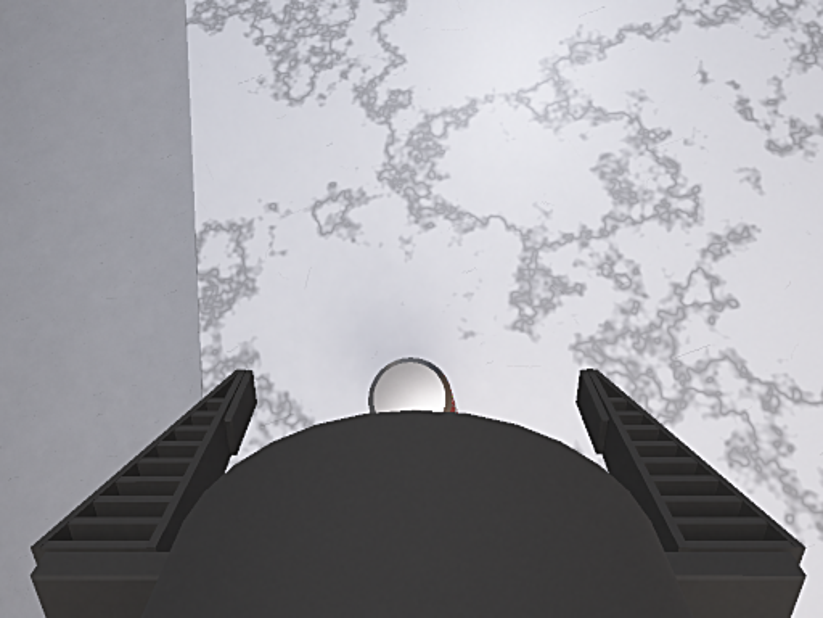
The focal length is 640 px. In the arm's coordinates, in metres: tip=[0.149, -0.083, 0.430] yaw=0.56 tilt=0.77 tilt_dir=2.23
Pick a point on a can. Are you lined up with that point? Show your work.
Can: at (410, 388)
Going straight down, the gripper lands at: (462, 467)
Error right in the image ≈ -0.026 m
Error up in the image ≈ 0.040 m
Image right, in the arm's axes = (cos(yaw), sin(yaw)) = (cos(0.56), sin(0.56)) = (0.847, 0.531)
Image up, in the arm's axes = (-sin(yaw), cos(yaw)) = (-0.531, 0.847)
Move = error right × image right + error up × image up = -0.026 × (0.847, 0.531) + 0.040 × (-0.531, 0.847) = (-0.043, 0.020) m
Target = tip + move = (0.149, -0.083) + (-0.043, 0.020) = (0.106, -0.063) m
Distance to move = √((-0.043)² + 0.020²) = 0.047 m
Lined up (within 0.02 m)? 0.047 ≥ 0.02, so no
